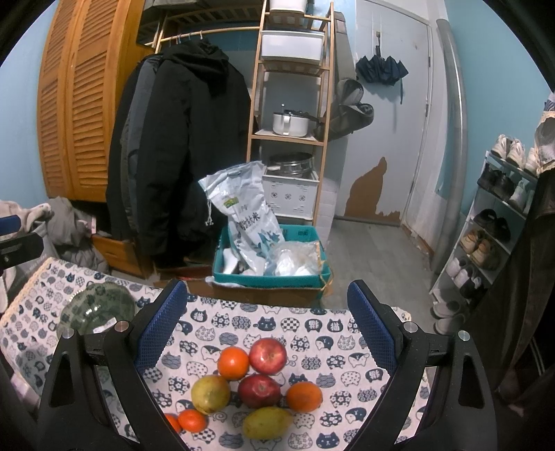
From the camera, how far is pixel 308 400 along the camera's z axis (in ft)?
0.844

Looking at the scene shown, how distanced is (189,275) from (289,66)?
1.018m

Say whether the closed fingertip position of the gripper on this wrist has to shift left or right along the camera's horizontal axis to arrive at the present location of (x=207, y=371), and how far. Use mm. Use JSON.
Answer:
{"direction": "left", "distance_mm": 118}

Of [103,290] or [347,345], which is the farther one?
[103,290]

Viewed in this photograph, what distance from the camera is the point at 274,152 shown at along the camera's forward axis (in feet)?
3.379

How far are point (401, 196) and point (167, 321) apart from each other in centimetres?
195.6

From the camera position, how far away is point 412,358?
52 mm

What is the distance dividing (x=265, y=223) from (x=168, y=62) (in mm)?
665

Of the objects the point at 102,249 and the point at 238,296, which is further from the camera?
the point at 102,249

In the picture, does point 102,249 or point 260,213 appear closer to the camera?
point 260,213

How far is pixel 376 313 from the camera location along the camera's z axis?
0.259 ft

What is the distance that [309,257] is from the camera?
630 mm

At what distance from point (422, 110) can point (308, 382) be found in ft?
6.255

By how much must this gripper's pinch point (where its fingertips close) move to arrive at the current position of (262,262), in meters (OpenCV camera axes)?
(-0.019, 0.084, 0.539)

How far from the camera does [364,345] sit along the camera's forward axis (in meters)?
0.386

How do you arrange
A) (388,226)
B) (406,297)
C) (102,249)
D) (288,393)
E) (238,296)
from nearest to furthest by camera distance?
(288,393) → (238,296) → (102,249) → (406,297) → (388,226)

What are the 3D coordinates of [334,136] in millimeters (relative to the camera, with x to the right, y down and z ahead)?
(286, -377, 837)

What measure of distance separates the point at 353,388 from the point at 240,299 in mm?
430

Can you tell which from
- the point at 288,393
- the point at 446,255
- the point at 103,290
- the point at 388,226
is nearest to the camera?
the point at 288,393

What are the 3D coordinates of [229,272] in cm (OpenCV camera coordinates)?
(-12.3, 15.0, 64.9)

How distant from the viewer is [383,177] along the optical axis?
1543 mm

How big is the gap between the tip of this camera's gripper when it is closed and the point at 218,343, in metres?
0.347

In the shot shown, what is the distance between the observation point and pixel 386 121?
1.316m

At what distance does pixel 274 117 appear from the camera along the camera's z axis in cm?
79.1

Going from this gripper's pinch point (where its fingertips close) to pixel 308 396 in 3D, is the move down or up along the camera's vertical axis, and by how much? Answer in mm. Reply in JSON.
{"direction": "down", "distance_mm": 246}

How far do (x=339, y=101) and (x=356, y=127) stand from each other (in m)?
0.126

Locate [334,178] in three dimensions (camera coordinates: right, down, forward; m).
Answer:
(0.359, -0.253, 1.115)
